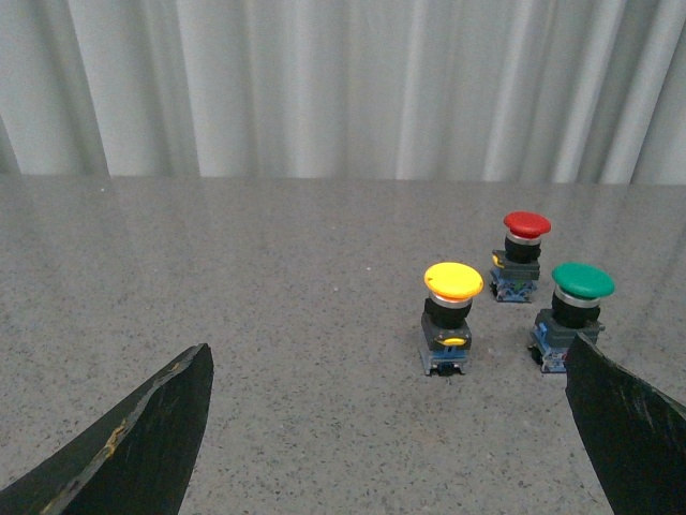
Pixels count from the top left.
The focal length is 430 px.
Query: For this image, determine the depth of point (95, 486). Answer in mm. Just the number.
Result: 60
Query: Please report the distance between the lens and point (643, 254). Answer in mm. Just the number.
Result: 470
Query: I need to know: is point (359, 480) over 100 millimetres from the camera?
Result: Yes.
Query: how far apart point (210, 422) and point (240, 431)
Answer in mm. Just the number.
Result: 22
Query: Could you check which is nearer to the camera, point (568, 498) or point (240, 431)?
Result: point (568, 498)
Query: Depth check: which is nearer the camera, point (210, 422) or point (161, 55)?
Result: point (210, 422)
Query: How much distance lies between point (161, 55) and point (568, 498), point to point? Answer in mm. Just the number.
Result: 705
